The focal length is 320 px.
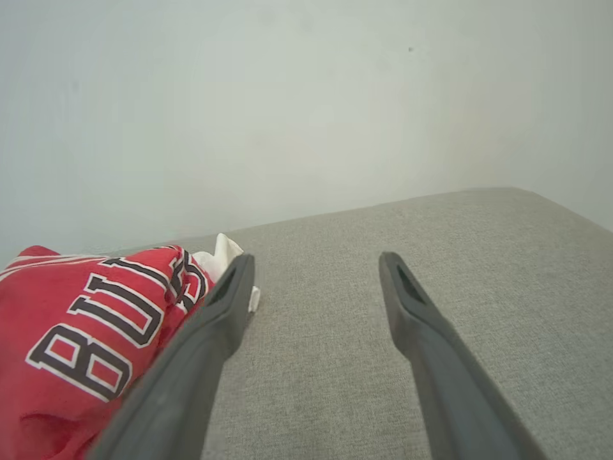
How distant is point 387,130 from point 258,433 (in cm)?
55.0

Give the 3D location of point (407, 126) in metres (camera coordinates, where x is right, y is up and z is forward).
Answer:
(0.191, 0.196, 0.593)

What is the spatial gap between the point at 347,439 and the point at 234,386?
8.8cm

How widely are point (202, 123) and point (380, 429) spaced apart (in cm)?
57.5

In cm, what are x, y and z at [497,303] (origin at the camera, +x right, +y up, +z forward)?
(15.8, -6.1, 24.2)

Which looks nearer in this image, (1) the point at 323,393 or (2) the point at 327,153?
(1) the point at 323,393

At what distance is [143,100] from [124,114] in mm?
46

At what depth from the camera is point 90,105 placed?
0.58 meters

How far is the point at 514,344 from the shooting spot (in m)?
0.21

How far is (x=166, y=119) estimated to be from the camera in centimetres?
59.5

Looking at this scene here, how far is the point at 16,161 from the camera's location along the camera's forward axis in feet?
2.04

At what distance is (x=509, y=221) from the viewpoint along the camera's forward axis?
0.36m

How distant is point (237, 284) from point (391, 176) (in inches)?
23.03

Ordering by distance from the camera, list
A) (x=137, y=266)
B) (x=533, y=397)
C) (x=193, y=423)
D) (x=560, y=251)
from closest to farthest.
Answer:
(x=193, y=423)
(x=533, y=397)
(x=137, y=266)
(x=560, y=251)

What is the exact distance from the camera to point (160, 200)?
0.66 m

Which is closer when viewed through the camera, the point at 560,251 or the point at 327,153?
the point at 560,251

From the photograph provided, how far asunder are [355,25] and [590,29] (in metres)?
0.42

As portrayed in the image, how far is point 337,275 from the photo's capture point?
1.019 ft

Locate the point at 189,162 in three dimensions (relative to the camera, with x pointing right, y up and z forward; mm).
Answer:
(-223, 128, 625)

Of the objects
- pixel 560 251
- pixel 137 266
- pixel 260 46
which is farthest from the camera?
pixel 260 46

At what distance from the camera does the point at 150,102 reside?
1.914ft

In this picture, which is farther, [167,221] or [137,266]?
[167,221]

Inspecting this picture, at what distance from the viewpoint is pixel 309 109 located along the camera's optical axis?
23.05 inches
